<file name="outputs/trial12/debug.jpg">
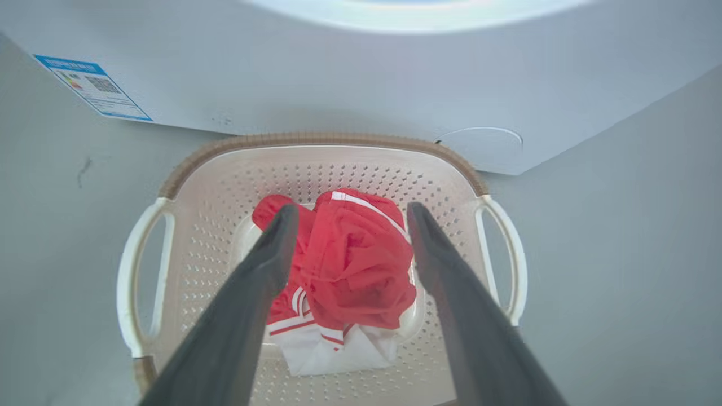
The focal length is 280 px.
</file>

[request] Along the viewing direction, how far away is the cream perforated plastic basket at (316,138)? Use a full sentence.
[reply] Seen from the camera, the cream perforated plastic basket at (316,138) lies at a depth of 259 millimetres.
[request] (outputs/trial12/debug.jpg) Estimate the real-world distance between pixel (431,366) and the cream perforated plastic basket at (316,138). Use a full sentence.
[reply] The estimated distance from the cream perforated plastic basket at (316,138) to pixel (431,366) is 248 millimetres.
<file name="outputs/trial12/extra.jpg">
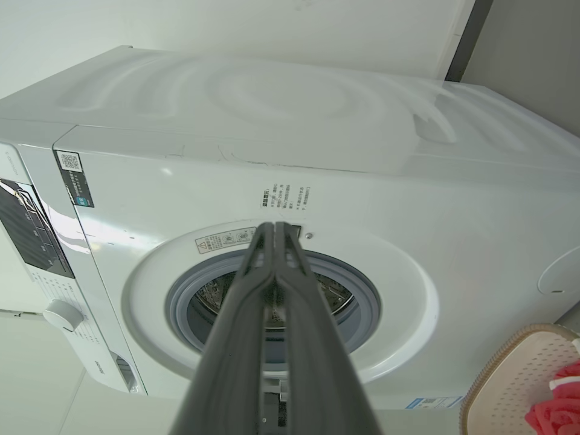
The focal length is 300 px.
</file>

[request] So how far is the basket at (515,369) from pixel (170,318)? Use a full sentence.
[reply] The distance of the basket at (515,369) from pixel (170,318) is about 535 millimetres.
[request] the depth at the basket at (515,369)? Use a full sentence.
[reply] The distance from the camera to the basket at (515,369) is 460 millimetres.
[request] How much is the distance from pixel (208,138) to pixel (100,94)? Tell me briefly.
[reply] The 3D distance between pixel (208,138) and pixel (100,94) comes to 187 millimetres.
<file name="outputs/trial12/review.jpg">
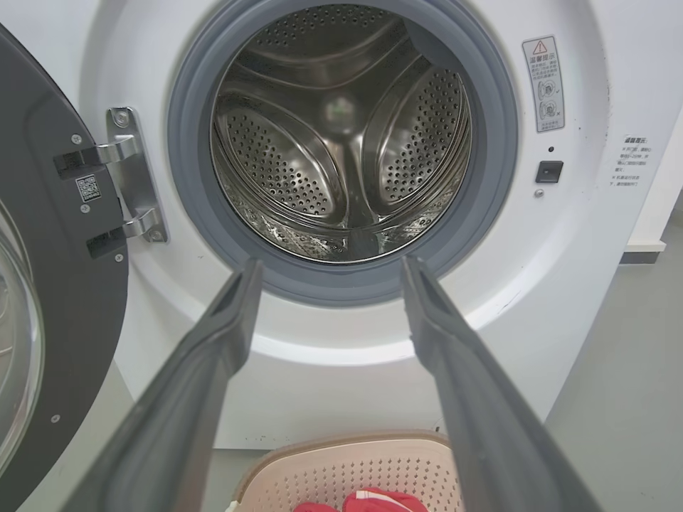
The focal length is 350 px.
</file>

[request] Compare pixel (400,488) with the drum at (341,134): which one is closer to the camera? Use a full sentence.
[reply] When pixel (400,488) and the drum at (341,134) are compared by distance to the camera, the closer is pixel (400,488).
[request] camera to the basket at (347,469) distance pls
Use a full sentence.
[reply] From the lens, the basket at (347,469) is about 471 millimetres away.
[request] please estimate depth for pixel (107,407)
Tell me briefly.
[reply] Pixel (107,407) lies at roughly 621 millimetres from the camera.
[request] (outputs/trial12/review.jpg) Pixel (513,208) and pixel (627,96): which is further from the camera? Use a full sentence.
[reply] Out of pixel (513,208) and pixel (627,96), the one further from the camera is pixel (513,208).
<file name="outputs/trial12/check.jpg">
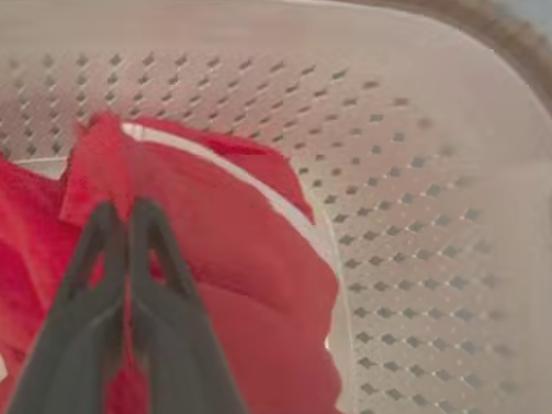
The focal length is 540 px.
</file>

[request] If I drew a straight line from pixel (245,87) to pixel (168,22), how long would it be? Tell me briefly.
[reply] The estimated distance from pixel (168,22) to pixel (245,87) is 53 millimetres.
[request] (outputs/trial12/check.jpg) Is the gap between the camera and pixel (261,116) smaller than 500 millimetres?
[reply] Yes
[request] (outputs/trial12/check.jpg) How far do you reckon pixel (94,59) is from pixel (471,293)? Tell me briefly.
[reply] The Euclidean distance from pixel (94,59) to pixel (471,293) measures 168 millimetres.
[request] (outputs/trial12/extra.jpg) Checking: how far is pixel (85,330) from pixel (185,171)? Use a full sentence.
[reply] The real-world distance between pixel (85,330) and pixel (185,171) is approximately 378 millimetres.
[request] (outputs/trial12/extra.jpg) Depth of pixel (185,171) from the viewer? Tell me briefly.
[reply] The range from the camera to pixel (185,171) is 282 millimetres.
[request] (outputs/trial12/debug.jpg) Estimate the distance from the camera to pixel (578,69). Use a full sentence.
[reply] From the look of it, pixel (578,69) is 215 millimetres from the camera.
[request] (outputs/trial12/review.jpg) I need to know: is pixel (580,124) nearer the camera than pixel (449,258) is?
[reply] Yes
